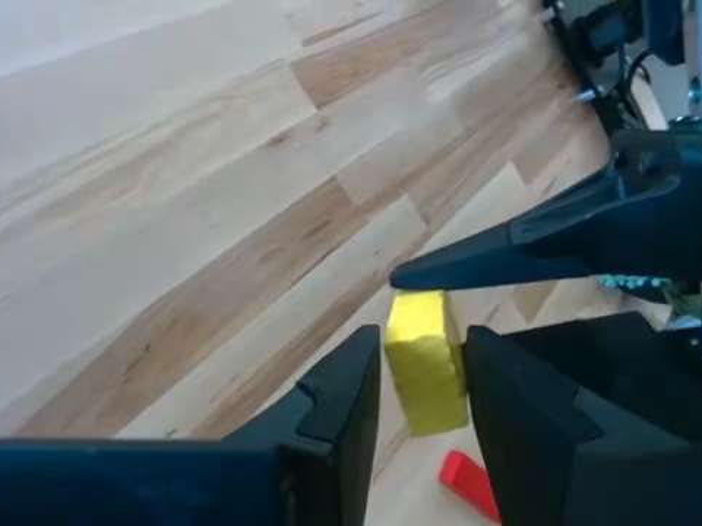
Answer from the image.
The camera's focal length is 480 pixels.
In the real scene, the yellow block at 421,371 and the point at 79,285 are separated by 21.9 cm, point to point.
The segment joining the point at 91,401 and the point at 334,184 has a length of 20.2 cm.
The point at 578,367 and the yellow block at 421,371 differ in depth, and the closer of them is the yellow block at 421,371.
The image puts the point at 125,89 at a depth of 28.5 cm.
The point at 500,320 is at a depth of 42.0 cm.
The point at 296,371 is at a depth of 31.2 cm.
